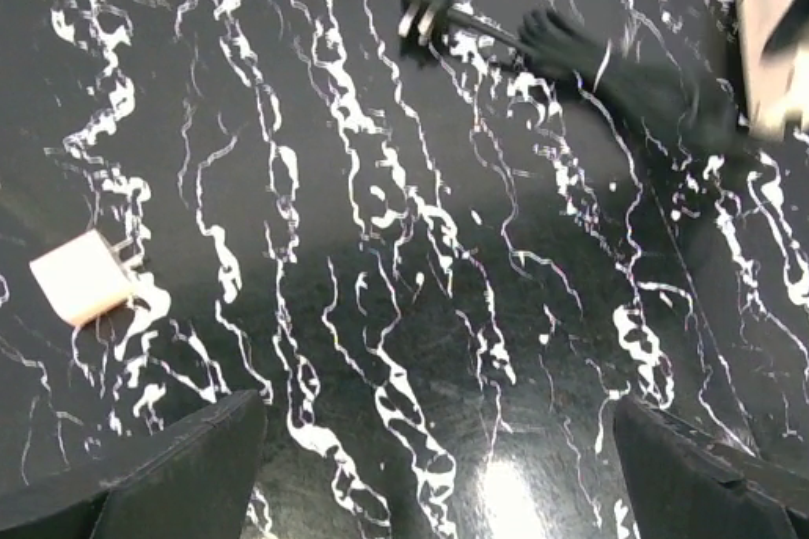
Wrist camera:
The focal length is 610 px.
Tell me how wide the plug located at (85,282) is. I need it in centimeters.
~4.5 centimeters
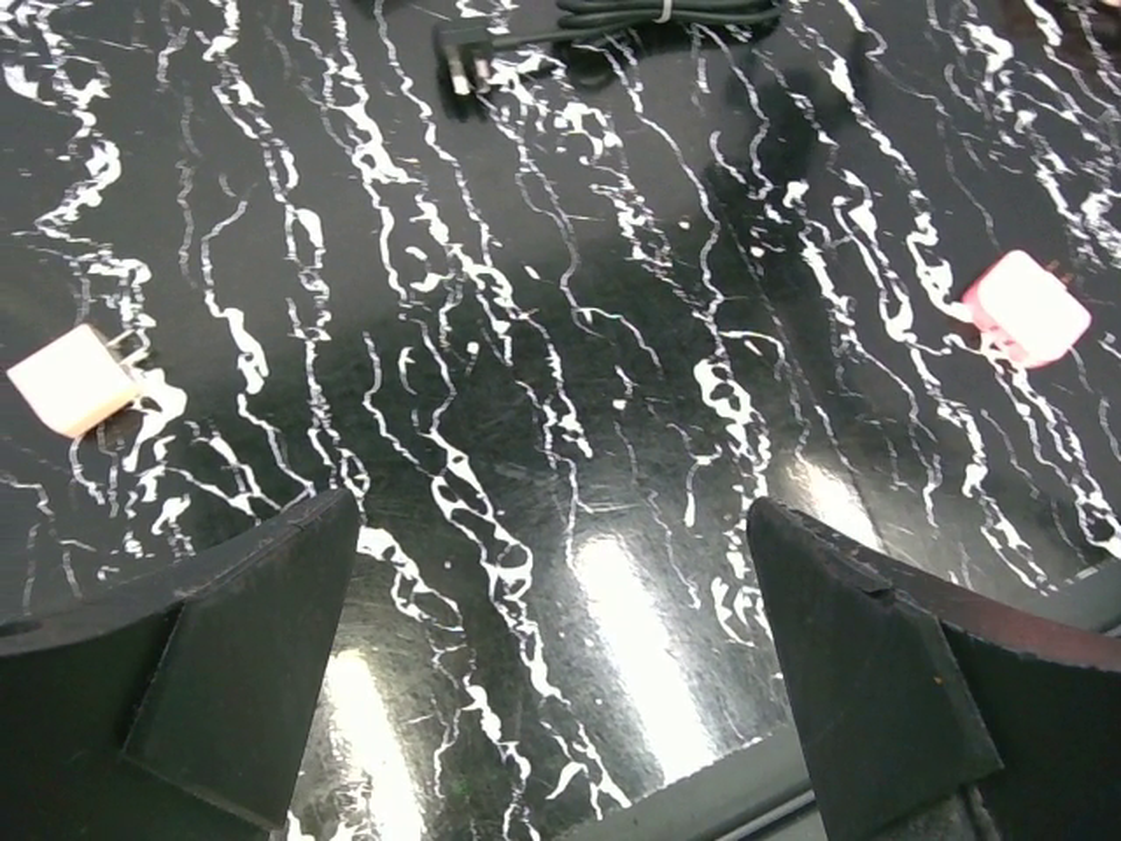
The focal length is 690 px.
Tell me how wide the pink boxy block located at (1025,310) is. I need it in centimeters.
~6.8 centimeters
